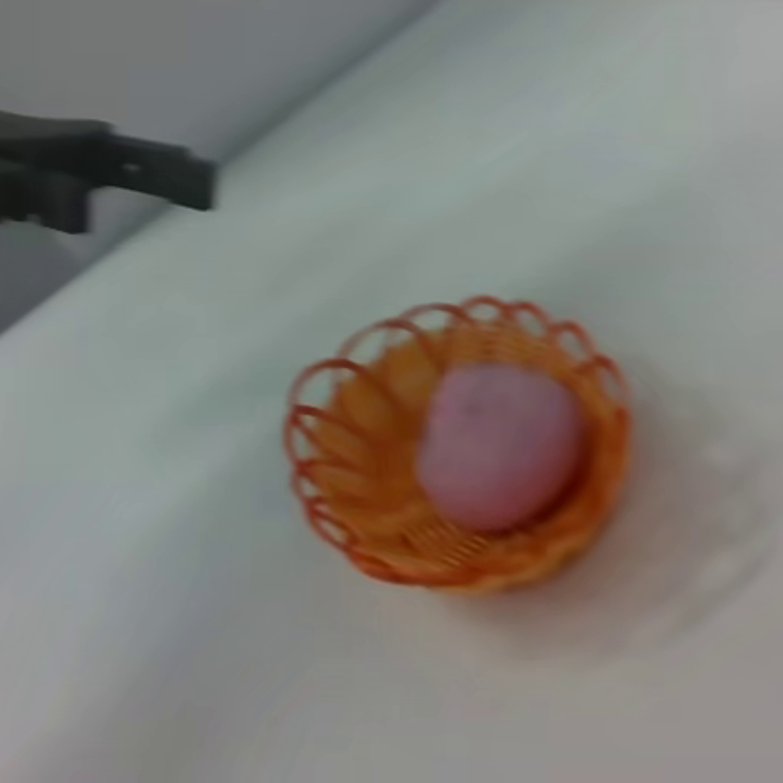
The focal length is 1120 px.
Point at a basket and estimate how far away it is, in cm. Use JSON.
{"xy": [346, 467], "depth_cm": 54.3}
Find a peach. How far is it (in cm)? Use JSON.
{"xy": [497, 445], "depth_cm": 46.6}
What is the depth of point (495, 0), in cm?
95.7
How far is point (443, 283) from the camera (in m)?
0.677
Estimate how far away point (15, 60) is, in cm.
86.1
